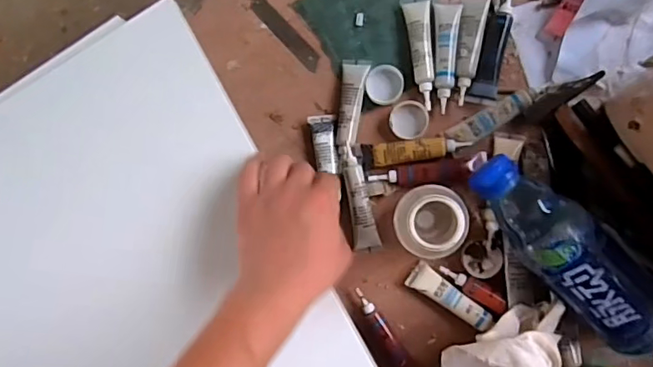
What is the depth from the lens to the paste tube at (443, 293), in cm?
50.4
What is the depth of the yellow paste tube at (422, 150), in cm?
50.8
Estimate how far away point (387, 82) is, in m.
0.510
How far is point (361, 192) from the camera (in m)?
0.505
